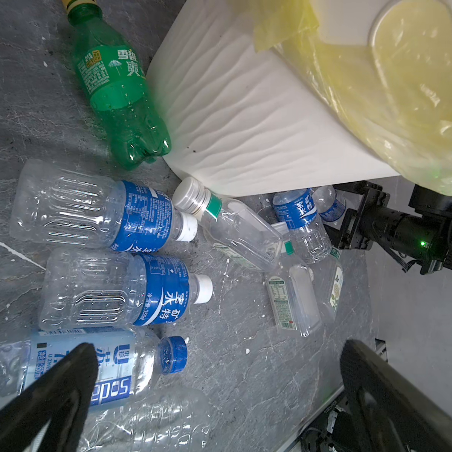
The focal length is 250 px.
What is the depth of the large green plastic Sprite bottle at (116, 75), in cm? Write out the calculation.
Real size ≈ 5.6 cm
Opposite edges: (84, 89), (140, 66)
Apparent size = sqrt((140 - 84)^2 + (89 - 66)^2) = 61 px
Distance from the camera = focal length * real size / apparent size = 250 * 5.6 / 61 = 23.0 cm
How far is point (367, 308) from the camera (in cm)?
65.5
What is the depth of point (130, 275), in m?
0.223
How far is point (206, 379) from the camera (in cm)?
32.9
